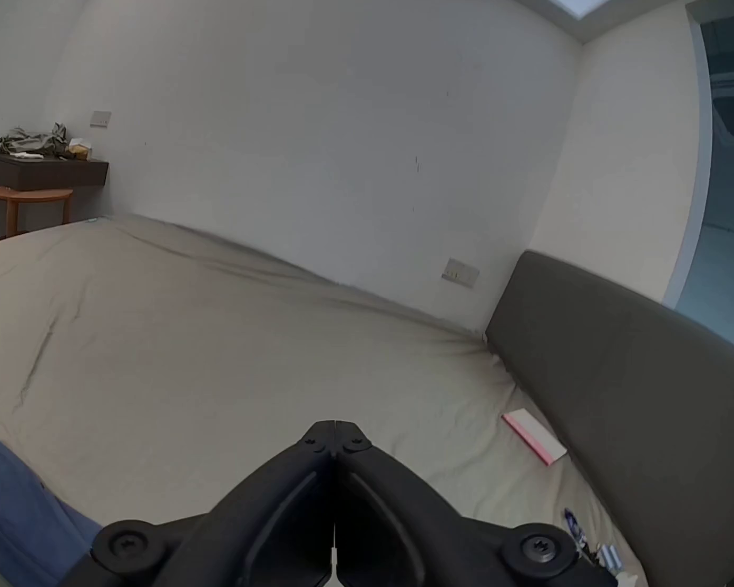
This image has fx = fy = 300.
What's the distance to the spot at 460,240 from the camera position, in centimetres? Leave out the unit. 137.7
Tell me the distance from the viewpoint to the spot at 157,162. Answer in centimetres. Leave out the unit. 119.3
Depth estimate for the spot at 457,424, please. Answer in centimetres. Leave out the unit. 68.2
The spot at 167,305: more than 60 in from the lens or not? No
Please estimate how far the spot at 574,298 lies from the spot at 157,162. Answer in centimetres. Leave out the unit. 195.8
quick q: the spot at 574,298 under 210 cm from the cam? Yes
